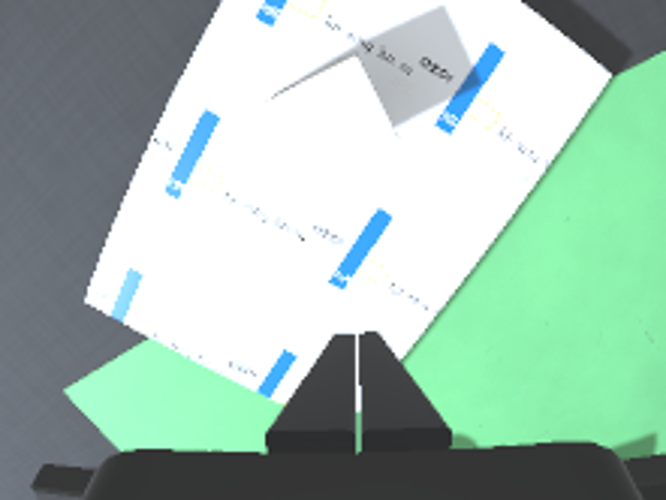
Tell me the distance between the camera and the spot at 82,188. Tell me briefly.
0.268m or so.

Estimate how far from the lens the book at pixel 381,230 is. Tell me briefly.
The depth is 0.251m.

For this image, is the spot at 396,239 less than 0.1m away from the camera? Reply YES or NO.
NO

What's the camera's distance to the spot at 167,94? Tell me briefly.
It's about 0.249m away.

how far away is the spot at 206,100 from the spot at 167,94
Tell me briefly.
About 0.032m apart.

